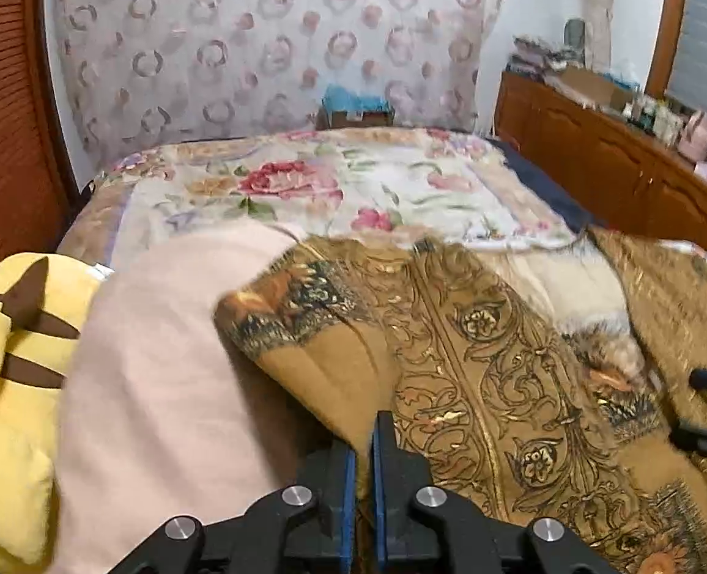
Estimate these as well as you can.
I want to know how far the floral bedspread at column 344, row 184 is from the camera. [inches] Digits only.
37.1

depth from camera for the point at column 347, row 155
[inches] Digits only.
42.8

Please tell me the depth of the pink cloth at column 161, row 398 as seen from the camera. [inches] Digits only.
5.3

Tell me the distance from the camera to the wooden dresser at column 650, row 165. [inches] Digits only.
42.5

